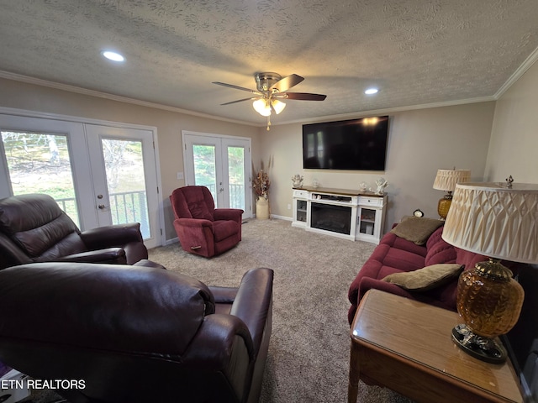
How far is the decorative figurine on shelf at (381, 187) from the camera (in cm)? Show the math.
Edges: (381, 177), (381, 195)
Real size ≈ 31.8 cm
Size in the image = 195 - 177 = 18 px
Focal length ≈ 210 px
Depth = focal length · real size / size in the image = 210 · 31.8 / 18 = 371.0 cm
